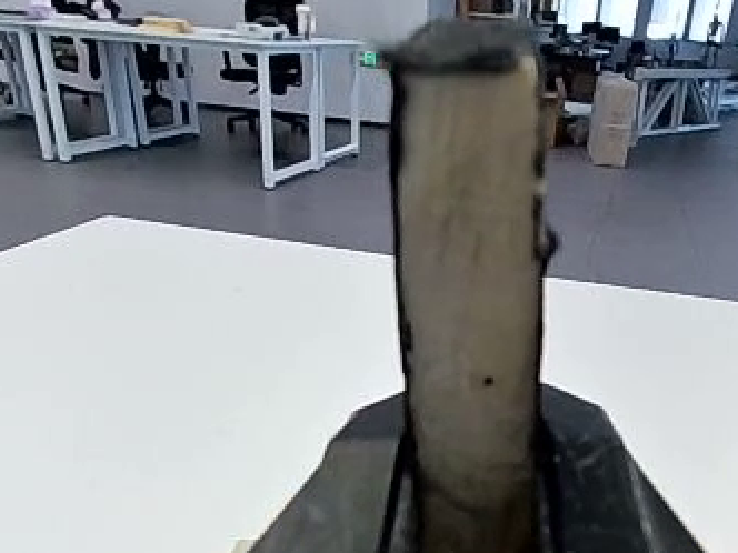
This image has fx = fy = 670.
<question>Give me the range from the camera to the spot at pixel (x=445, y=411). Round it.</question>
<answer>6 cm</answer>
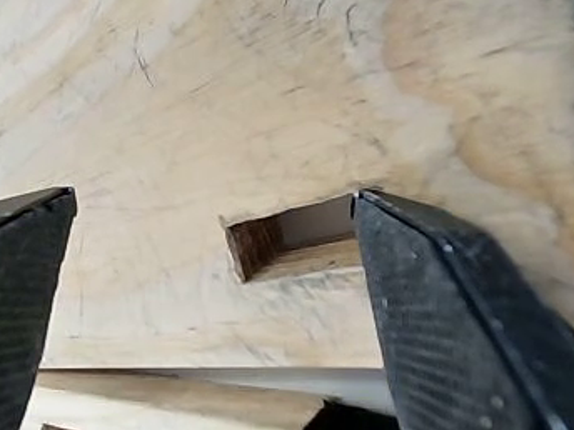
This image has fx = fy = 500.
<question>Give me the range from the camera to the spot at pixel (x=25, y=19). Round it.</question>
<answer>15 cm</answer>
